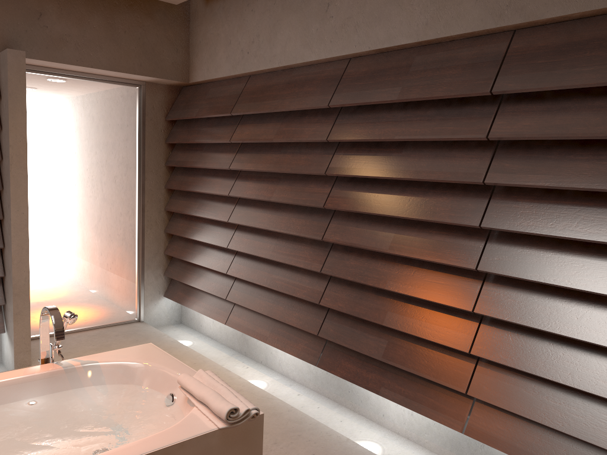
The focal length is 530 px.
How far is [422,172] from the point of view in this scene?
2.50 meters

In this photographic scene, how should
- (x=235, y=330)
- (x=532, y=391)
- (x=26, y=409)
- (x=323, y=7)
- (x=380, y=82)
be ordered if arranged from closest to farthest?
(x=26, y=409) < (x=532, y=391) < (x=380, y=82) < (x=323, y=7) < (x=235, y=330)

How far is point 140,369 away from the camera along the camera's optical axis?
7.42ft

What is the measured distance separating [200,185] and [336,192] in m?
1.47

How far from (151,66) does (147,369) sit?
2.59 m

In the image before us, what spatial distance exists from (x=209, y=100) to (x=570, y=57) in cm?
265

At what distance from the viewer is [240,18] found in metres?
3.66

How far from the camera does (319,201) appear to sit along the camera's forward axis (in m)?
3.04

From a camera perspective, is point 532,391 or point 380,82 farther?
point 380,82

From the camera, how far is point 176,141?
427 cm

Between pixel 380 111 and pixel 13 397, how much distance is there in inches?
83.3

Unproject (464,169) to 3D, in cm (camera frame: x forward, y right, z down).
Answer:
(235, 72, -26)

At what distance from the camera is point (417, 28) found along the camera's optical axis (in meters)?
2.56

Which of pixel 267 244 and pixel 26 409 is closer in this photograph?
pixel 26 409

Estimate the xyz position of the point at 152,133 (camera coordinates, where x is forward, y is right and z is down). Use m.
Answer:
(4.34, -1.25, -0.78)

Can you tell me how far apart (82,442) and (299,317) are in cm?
165

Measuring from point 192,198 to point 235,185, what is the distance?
2.18 feet

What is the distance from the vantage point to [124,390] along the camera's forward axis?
2.18 meters

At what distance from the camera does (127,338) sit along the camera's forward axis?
4047 mm

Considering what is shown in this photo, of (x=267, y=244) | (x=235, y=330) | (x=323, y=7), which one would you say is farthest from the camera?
(x=235, y=330)

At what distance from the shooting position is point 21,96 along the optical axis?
3.23m

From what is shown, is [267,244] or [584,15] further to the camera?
[267,244]

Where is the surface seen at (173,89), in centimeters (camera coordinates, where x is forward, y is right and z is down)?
(442, -109, -116)
